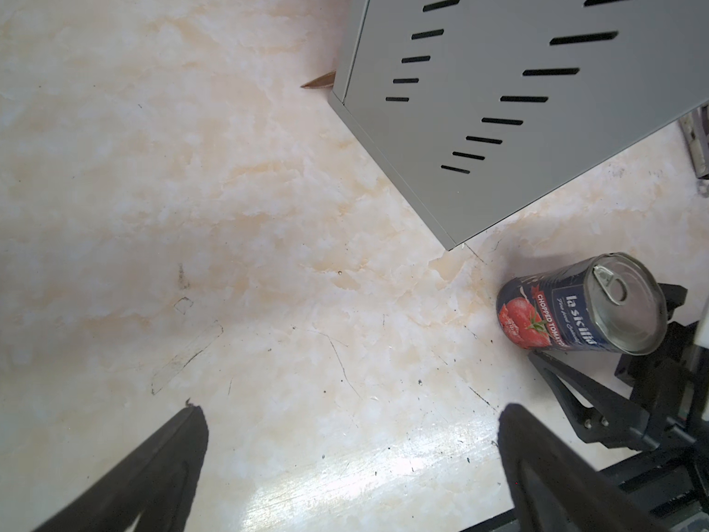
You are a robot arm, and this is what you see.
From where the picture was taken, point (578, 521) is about 6.5 cm away.
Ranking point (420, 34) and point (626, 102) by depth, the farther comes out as point (420, 34).
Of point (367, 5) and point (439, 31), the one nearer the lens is point (439, 31).
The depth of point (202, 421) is 9.9 cm.
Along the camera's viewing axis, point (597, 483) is 6.5 cm out.
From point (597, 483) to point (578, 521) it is 0.8 cm.
